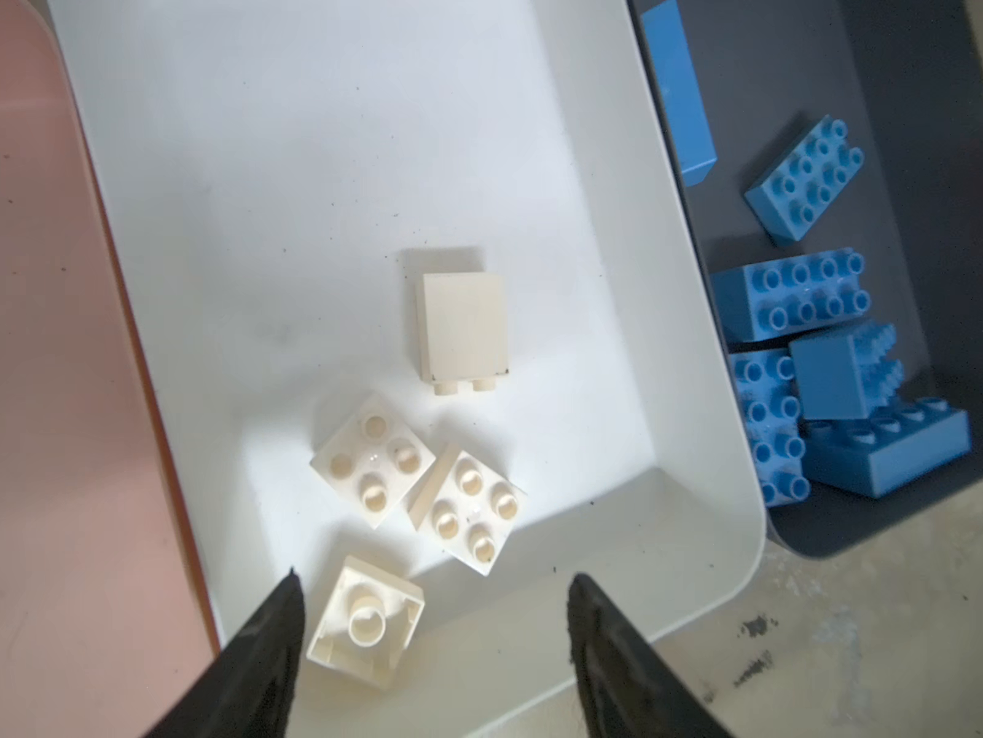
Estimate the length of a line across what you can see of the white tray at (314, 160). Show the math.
Physical size ≈ 18.3 cm
Edges: (157, 395), (690, 250)
Size in the image = √((690 - 157)² + (395 - 250)²) = 552 px
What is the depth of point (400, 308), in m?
0.17
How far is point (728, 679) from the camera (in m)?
0.19
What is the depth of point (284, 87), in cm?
16.5
